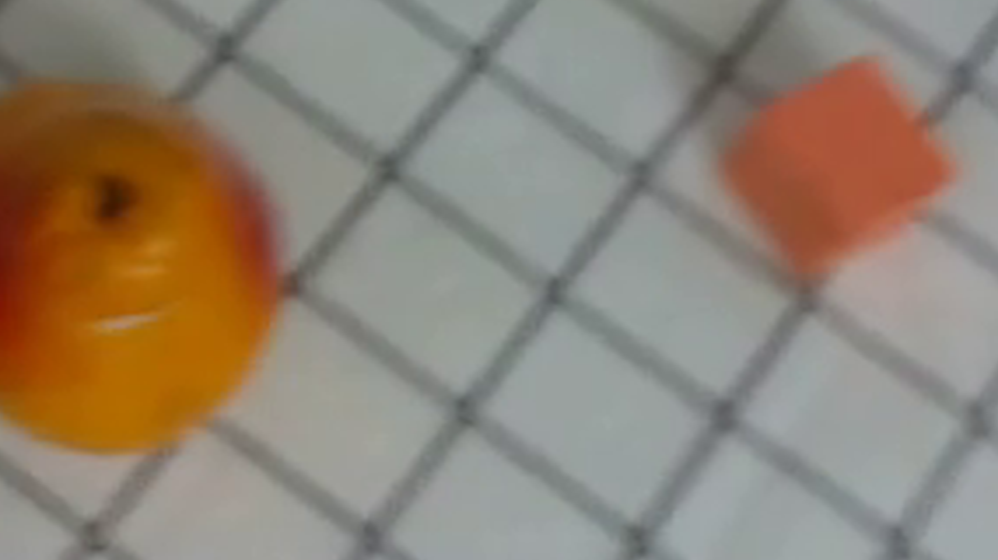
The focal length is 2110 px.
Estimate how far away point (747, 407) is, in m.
0.471
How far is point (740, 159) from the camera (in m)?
0.477
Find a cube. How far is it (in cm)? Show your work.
Position in the image: (838, 166)
Edges: (761, 223), (912, 108)
Apparent span = √((912 - 761)² + (223 - 108)²) = 190 px
True span ≈ 4.2 cm
Depth = focal length · true span / apparent span = 2110 · 4.2 / 190 = 46.6 cm
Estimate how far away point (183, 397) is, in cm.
42.8
